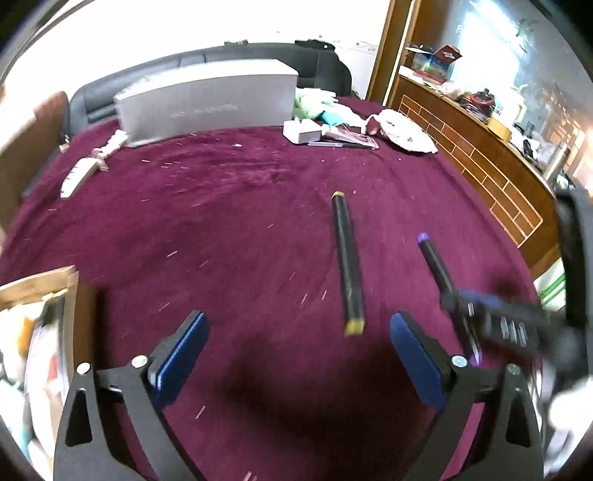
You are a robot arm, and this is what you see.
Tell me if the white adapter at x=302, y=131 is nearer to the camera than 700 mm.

Yes

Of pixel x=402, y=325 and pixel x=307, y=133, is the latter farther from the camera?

Yes

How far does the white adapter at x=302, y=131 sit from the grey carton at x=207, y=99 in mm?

Roughly 151 mm

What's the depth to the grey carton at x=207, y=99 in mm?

Roughly 258 mm

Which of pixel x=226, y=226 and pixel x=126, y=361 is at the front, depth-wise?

Pixel x=126, y=361

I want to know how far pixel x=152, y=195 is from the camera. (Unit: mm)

Roughly 219 mm

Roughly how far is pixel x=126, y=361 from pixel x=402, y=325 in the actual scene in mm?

Roughly 188 mm

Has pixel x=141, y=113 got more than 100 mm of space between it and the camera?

Yes

